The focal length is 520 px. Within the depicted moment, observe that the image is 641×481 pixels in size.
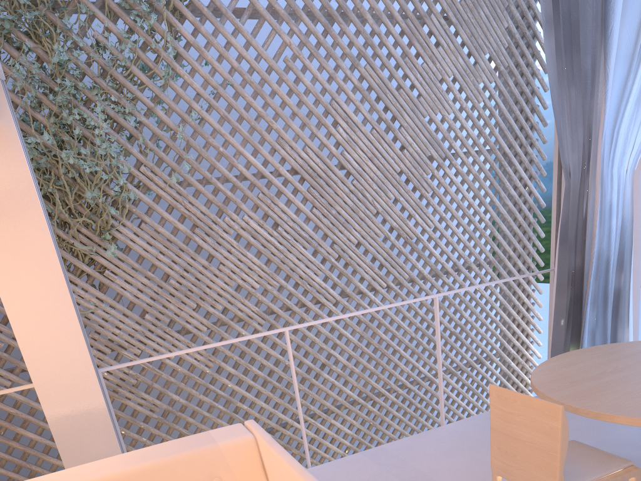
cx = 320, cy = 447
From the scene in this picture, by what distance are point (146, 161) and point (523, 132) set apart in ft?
9.34

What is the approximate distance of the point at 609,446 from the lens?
1.62 metres

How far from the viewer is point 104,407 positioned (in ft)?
4.53

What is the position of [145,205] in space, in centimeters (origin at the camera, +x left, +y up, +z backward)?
(132, 183, -389)

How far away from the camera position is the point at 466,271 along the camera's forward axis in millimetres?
3889

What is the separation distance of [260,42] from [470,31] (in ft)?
5.06

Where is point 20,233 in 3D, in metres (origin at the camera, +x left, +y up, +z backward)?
(0.69, 0.50, -1.19)

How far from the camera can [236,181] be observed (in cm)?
289

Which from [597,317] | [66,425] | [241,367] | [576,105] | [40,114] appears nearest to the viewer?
[66,425]

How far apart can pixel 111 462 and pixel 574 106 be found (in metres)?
1.77

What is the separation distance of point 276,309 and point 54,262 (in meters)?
2.07

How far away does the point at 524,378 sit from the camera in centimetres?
456

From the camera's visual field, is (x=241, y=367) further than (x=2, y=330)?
Yes

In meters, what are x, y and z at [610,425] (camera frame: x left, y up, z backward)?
(-0.99, 0.08, -1.76)

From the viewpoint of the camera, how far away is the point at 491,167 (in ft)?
12.5

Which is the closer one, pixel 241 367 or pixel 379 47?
pixel 379 47

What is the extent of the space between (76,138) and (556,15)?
2052mm

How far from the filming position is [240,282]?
10.1 ft

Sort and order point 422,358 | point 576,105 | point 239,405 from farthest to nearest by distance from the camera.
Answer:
point 422,358 > point 239,405 > point 576,105

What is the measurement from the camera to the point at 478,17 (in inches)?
132

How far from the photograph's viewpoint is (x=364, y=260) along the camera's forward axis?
344cm

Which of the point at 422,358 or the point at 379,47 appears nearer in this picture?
the point at 379,47

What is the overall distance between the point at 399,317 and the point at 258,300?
2.19 m
